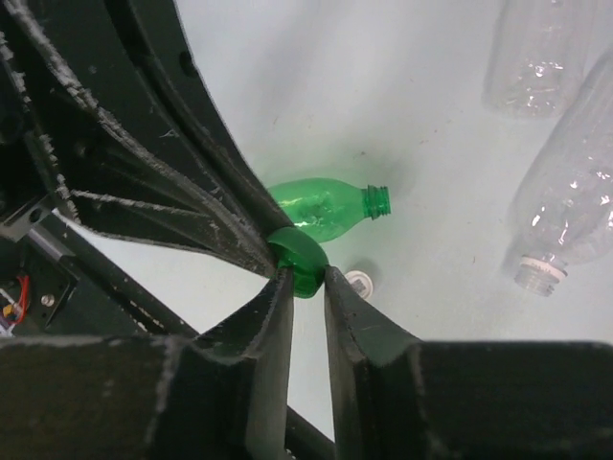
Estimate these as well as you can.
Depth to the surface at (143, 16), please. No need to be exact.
Approx. 107 mm
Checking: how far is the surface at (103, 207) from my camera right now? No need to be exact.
Approx. 146 mm
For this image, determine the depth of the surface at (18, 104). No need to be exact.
Approx. 104 mm
